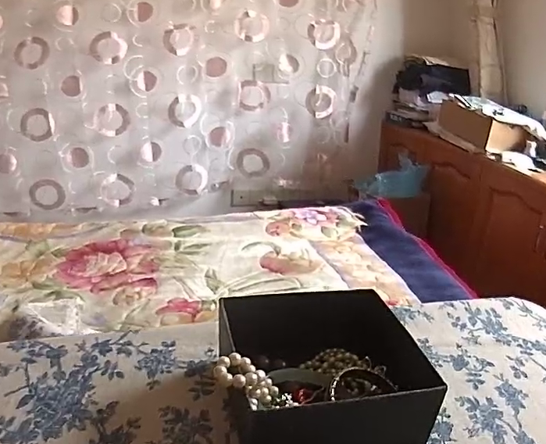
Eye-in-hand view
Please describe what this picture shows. An open box of beaded jewellery sits on floral fabric in front of a flower-patterned bed cover, with a patterned curtain and wooden cabinets in the background.
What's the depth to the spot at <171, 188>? 2.18 m.
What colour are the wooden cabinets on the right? The cabinets are reddish brown.
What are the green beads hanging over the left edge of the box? Those beads are white, like pearls.
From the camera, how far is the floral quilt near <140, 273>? 1.14 m.
